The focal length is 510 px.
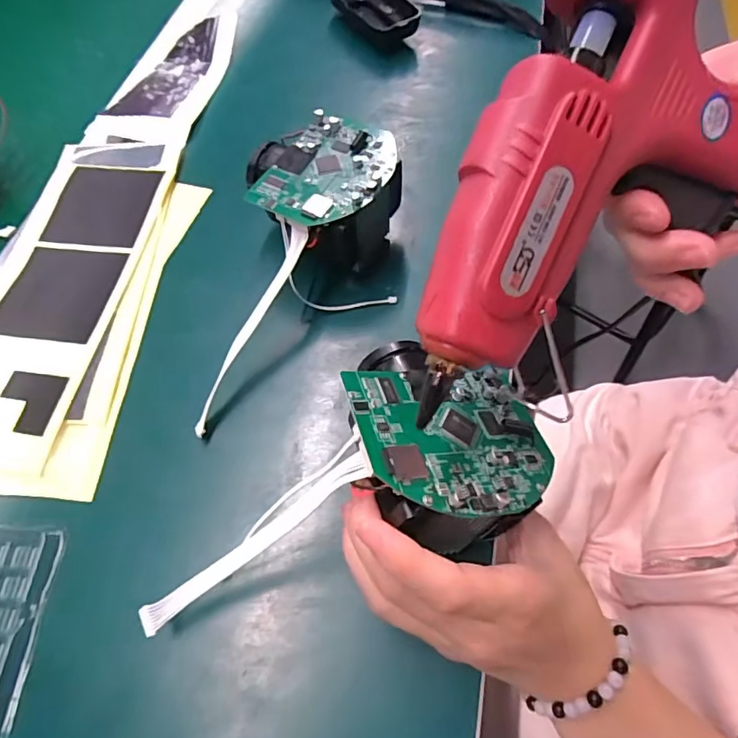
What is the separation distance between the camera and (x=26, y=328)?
33.1cm

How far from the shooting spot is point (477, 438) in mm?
225

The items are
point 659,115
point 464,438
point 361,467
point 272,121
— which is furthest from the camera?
point 272,121

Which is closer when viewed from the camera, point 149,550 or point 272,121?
point 149,550

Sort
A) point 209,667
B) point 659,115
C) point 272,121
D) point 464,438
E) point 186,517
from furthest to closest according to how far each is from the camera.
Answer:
point 272,121
point 186,517
point 209,667
point 464,438
point 659,115

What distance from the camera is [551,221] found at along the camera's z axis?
0.513ft

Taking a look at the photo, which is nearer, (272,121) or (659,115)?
(659,115)

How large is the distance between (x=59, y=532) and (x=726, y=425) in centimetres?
41.0

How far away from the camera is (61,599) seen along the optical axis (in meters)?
0.258

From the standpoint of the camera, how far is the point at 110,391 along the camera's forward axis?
312 mm

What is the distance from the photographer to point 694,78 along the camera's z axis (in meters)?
0.165

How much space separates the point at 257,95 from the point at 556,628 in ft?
1.531

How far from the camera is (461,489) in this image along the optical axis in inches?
7.92

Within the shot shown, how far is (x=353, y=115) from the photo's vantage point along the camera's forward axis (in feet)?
1.436

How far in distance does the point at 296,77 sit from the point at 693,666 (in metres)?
0.526

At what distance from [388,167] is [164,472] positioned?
0.739 feet

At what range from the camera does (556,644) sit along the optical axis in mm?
207

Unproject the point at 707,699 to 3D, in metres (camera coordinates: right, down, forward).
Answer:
(0.175, 0.171, 0.281)

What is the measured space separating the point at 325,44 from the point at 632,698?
552 millimetres

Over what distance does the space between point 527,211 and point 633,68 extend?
57 mm

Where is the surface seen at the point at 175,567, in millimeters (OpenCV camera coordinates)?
(-103, 104, 267)

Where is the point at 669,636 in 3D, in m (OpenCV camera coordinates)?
(0.167, 0.150, 0.301)

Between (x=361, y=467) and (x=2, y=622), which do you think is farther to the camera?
(x=2, y=622)
